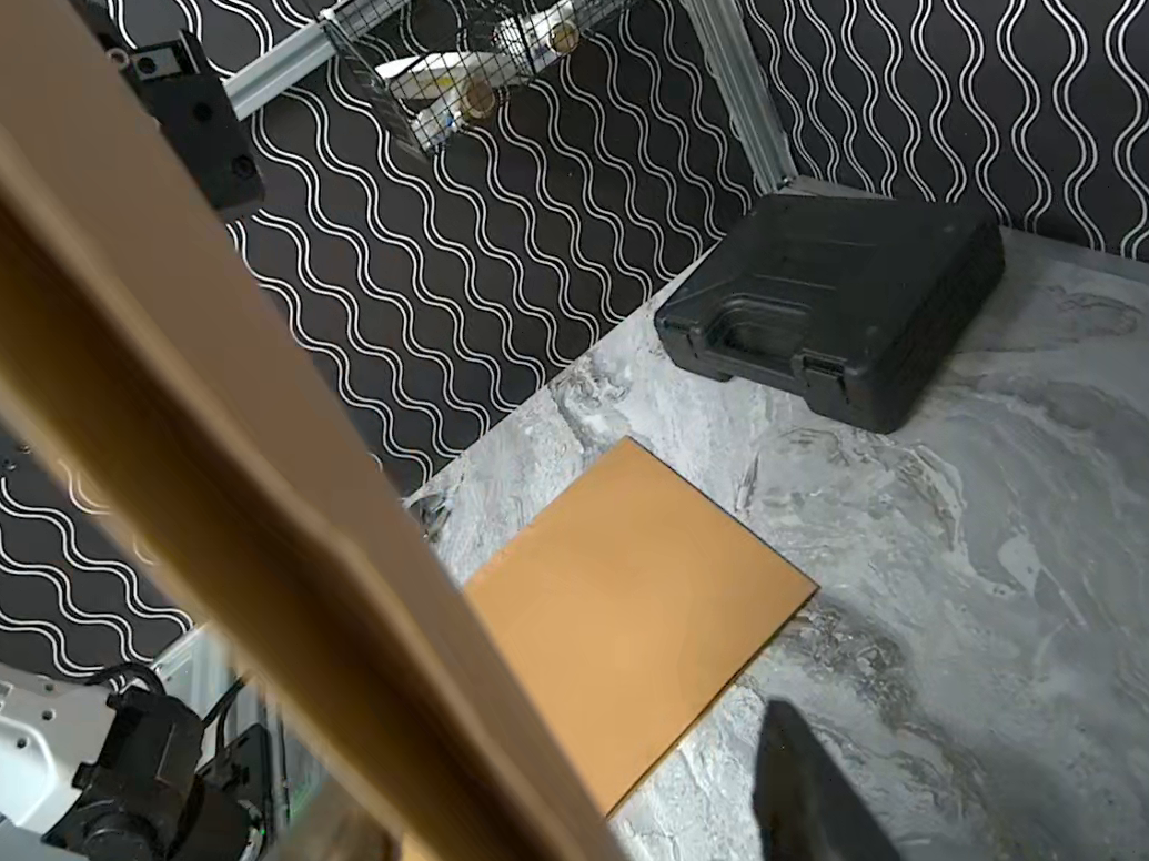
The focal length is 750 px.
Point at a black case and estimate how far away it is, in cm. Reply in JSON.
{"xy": [832, 307], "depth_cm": 57.8}
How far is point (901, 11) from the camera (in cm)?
64.9
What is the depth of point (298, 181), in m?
0.716
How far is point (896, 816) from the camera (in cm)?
37.4
